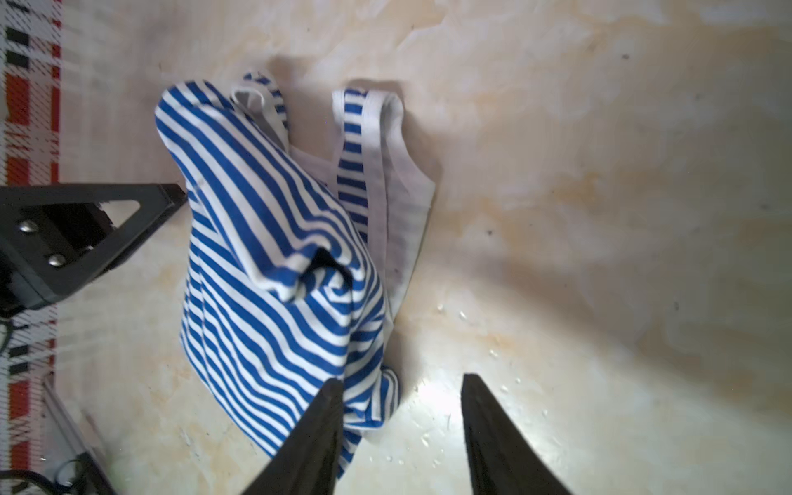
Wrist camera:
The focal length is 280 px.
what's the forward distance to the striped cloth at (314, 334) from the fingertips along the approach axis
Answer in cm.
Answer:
About 3.1 centimeters
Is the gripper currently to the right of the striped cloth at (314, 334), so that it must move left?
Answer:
Yes
